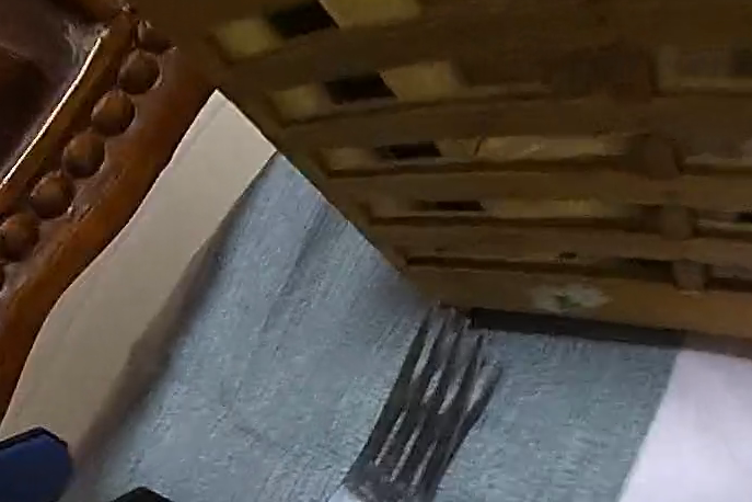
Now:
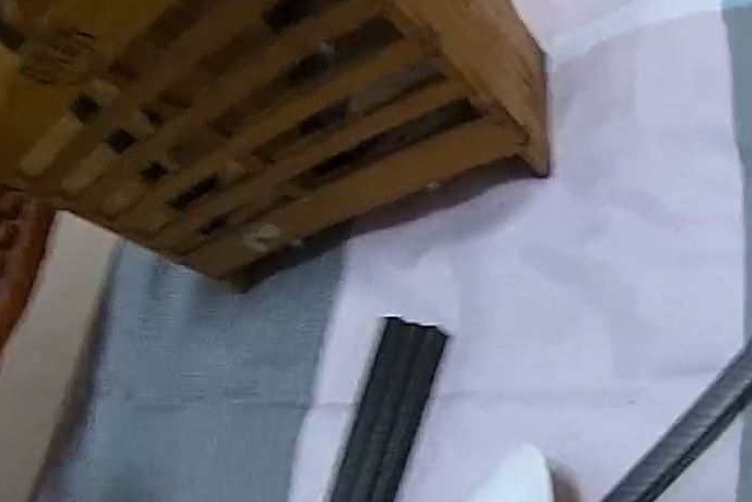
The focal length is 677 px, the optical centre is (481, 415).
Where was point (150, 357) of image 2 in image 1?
[275, 359]
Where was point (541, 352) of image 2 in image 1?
out of view
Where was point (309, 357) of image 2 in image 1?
out of view
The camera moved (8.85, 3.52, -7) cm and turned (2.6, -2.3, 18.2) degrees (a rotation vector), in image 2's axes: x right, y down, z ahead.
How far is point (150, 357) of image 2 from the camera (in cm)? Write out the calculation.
In image 1: (275, 359)
Lens distortion: too large to triangulate
Estimated depth ≈ 26.6 cm
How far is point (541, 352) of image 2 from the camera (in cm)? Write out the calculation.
In image 1: out of view, so can't triangulate
Estimated depth ≈ 16.1 cm
